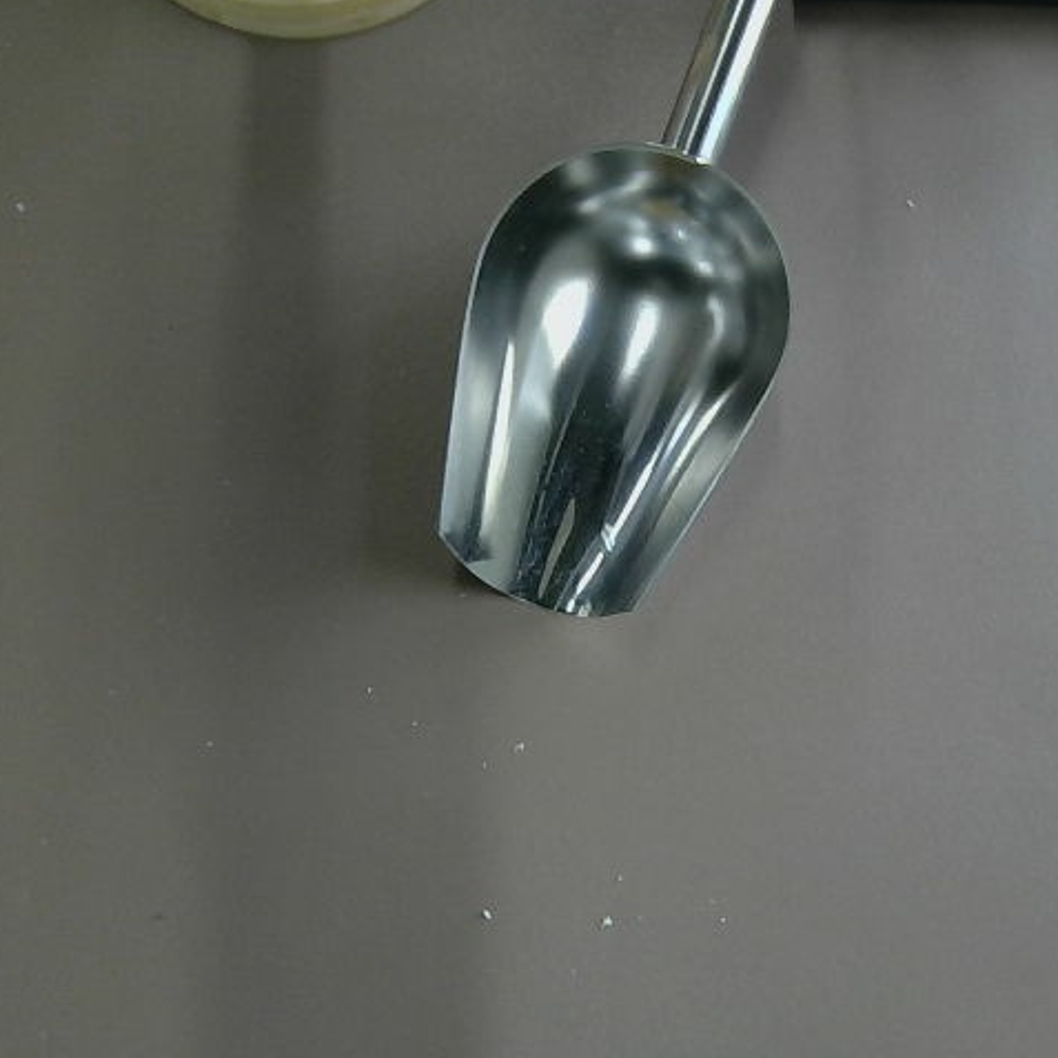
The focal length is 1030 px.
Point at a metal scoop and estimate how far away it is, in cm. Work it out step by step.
Location: (613, 418)
Opposite edges: (472, 270), (787, 323)
Apparent span = √((787 − 472)² + (323 − 270)²) = 319 px
Real span ≈ 9.6 cm
Depth = focal length × real span / apparent span = 1030 × 9.6 / 319 = 31.0 cm
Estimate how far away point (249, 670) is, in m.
0.338
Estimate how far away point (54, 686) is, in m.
0.335
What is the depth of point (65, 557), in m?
0.337
